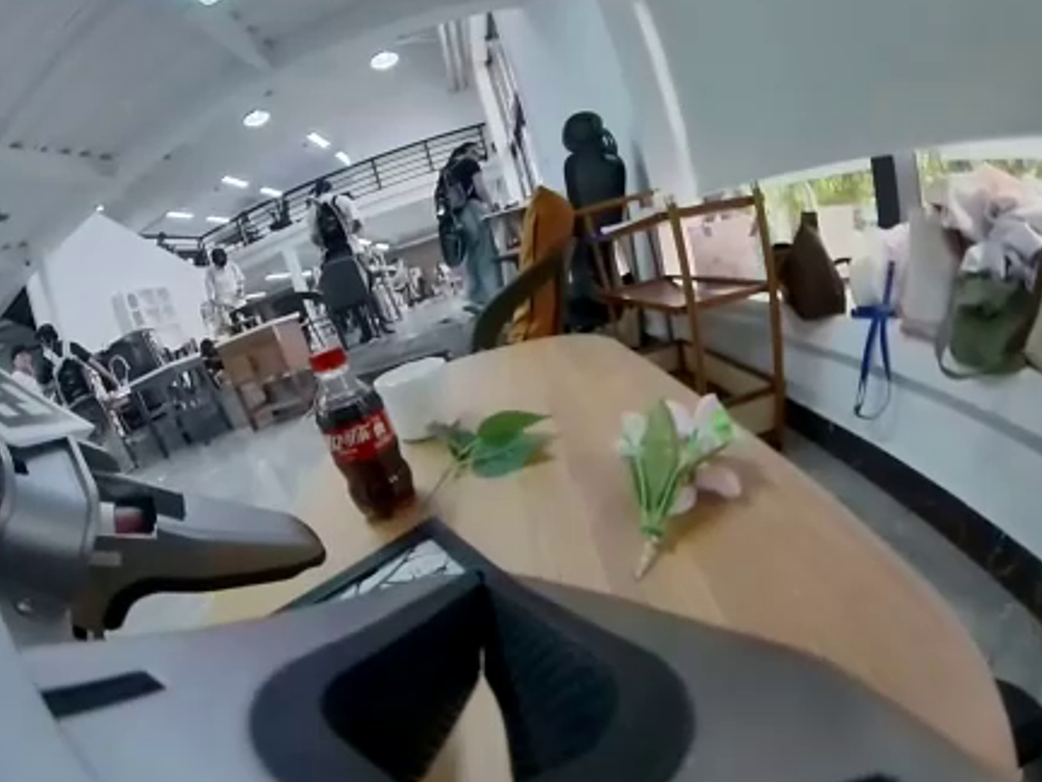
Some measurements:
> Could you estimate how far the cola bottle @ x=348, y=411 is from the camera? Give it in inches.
About 11.3 inches.
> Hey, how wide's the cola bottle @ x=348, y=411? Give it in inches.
Something like 2.1 inches.
